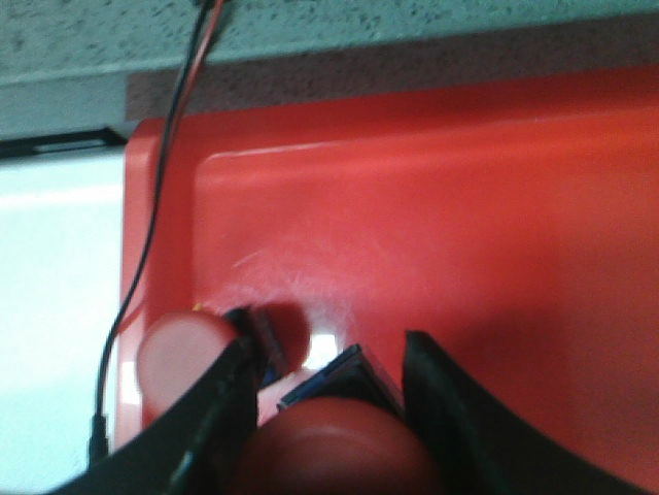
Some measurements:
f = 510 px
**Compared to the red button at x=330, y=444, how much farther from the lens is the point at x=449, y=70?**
approximately 11.0 centimeters

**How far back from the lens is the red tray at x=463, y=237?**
approximately 24.4 centimeters

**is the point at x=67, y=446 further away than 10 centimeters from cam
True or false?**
true

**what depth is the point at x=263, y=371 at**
approximately 21.6 centimeters

